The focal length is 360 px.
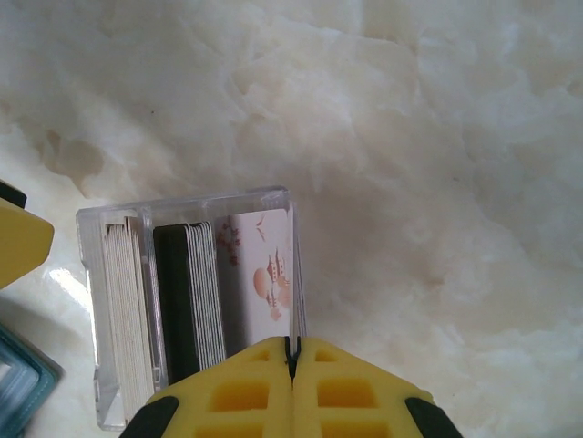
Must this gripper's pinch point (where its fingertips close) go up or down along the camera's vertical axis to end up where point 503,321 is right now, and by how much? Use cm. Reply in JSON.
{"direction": "down", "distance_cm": 2.0}

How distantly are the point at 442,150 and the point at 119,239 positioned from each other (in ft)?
0.560

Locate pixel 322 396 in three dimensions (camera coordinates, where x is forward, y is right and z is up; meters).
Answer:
(0.069, 0.006, -0.034)

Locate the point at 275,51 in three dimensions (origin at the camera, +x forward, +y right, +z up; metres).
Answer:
(0.203, -0.009, 0.097)

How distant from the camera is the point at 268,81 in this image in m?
0.203

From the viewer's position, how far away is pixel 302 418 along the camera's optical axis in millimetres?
58

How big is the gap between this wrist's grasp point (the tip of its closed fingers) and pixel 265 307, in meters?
0.054

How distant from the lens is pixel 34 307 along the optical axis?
21.3cm

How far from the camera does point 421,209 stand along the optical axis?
0.656 feet

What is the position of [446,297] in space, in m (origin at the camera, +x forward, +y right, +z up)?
(0.200, 0.087, -0.041)

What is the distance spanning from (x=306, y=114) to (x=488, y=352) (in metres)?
0.168

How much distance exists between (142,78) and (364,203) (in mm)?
147

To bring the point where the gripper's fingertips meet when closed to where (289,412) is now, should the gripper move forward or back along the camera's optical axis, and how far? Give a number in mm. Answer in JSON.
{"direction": "back", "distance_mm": 34}

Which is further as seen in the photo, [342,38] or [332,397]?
[342,38]

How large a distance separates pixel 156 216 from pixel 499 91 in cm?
19.3

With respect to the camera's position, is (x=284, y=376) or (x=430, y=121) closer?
(x=284, y=376)

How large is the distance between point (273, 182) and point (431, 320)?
11.8cm

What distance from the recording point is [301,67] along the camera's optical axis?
0.663 feet

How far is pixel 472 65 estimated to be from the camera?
197 millimetres

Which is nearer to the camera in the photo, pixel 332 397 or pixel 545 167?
pixel 332 397

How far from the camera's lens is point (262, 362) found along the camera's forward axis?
77mm

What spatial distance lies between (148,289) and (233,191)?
0.076 metres

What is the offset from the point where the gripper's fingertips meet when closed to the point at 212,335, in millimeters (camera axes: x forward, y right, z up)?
(52, -33, -10)

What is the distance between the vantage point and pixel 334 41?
0.201 m

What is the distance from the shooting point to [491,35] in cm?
19.6
